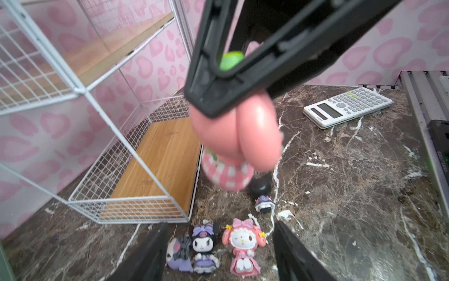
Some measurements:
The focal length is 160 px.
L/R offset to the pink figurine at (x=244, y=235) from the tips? Right 33 millimetres
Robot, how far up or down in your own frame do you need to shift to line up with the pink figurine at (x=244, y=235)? Down 117 millimetres
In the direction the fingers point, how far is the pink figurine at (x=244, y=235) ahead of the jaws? 73 millimetres
